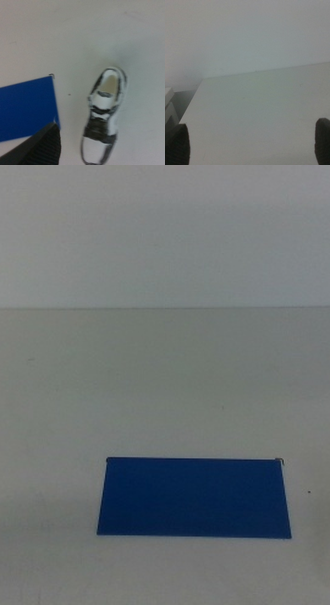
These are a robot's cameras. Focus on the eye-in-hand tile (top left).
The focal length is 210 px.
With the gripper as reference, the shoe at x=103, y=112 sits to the left.
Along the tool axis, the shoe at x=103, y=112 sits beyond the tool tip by 17.0 cm.
